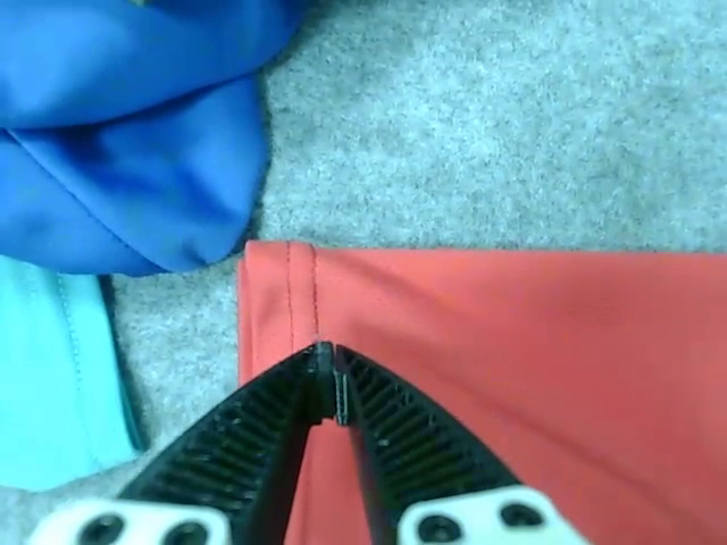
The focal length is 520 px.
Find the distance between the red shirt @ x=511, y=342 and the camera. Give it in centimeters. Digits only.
14.5
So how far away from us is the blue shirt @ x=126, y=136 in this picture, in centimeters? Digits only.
14.9
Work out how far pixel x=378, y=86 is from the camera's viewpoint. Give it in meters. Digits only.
0.164
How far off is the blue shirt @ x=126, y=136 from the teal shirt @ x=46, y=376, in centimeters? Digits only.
7.0
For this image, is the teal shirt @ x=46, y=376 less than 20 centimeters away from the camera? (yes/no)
yes
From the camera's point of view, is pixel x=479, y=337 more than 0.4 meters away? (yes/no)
no
